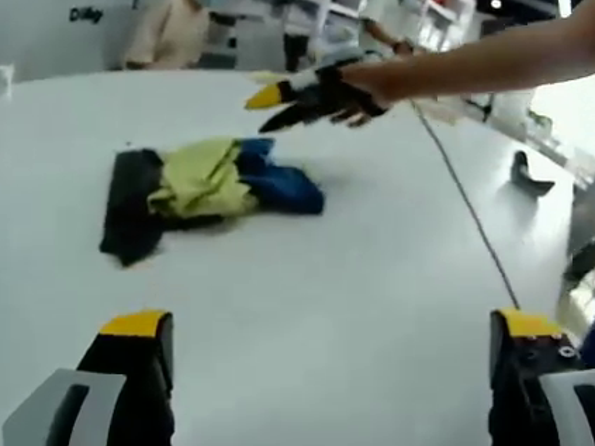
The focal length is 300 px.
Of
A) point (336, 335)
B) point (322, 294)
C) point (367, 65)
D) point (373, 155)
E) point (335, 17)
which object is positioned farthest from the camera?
point (335, 17)

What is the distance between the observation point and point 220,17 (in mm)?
2215

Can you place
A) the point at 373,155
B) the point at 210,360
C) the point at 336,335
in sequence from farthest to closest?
the point at 373,155, the point at 336,335, the point at 210,360

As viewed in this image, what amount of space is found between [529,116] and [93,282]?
4118 mm

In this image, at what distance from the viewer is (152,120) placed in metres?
0.525

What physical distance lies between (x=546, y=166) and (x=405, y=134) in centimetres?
96.7

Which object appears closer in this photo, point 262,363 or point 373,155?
point 262,363

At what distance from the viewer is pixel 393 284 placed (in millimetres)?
316

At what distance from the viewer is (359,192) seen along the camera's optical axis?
47.4 centimetres

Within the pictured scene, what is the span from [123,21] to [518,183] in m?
1.896

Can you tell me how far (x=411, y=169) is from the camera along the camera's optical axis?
2.007ft

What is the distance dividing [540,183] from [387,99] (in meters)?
0.600

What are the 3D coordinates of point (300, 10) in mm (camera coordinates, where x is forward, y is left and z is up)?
(2502, 29, 2138)

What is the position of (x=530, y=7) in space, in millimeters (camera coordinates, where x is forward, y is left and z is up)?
(2807, -3778, 3450)

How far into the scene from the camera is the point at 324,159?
1.792 feet

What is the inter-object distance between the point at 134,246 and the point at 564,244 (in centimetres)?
78.4

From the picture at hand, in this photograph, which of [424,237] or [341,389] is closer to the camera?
[341,389]

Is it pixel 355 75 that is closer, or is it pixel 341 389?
pixel 341 389

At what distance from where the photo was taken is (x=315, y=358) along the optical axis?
230mm

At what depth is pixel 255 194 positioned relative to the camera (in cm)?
37.0

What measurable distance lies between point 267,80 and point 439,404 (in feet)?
3.531

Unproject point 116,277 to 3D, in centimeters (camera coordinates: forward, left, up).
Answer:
(24.1, 17.0, -5.5)

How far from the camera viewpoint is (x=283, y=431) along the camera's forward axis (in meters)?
0.174
